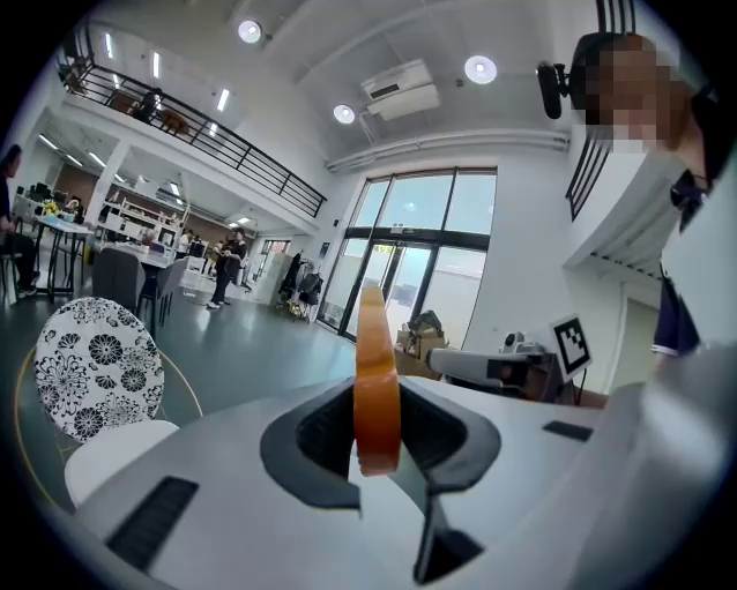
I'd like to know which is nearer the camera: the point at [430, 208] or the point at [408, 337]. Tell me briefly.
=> Going with the point at [408, 337].
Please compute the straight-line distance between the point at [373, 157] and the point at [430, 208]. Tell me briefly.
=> approx 7.1ft
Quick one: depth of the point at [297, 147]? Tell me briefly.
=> Roughly 12.0ft.
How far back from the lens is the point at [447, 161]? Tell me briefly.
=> The point at [447, 161] sits about 9.8ft away.
